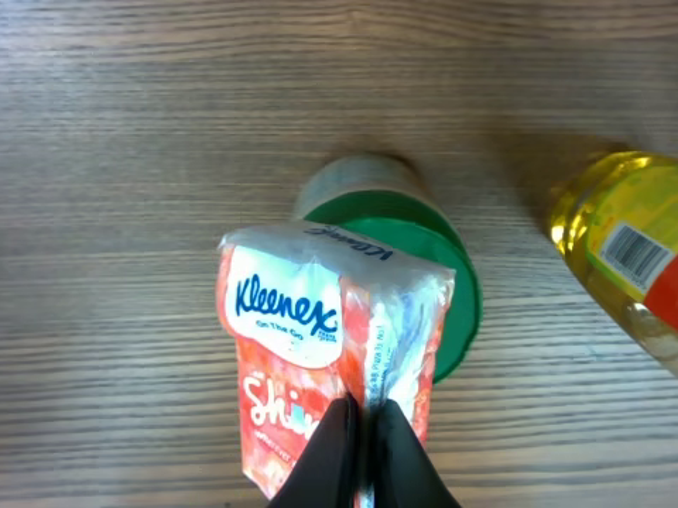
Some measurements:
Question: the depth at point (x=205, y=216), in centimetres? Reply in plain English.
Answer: I'd estimate 21.5 centimeters.

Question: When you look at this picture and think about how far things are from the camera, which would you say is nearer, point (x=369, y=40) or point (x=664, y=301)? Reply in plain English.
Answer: That would be point (x=664, y=301).

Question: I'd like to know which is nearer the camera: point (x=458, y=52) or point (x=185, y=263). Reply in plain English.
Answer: Looks like point (x=458, y=52).

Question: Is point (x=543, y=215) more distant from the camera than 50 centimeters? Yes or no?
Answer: No

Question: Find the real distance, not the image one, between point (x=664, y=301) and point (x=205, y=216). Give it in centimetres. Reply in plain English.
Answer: Straight line: 18.3 centimeters.

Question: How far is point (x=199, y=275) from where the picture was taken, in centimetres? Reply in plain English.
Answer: Maybe 22.7 centimeters.

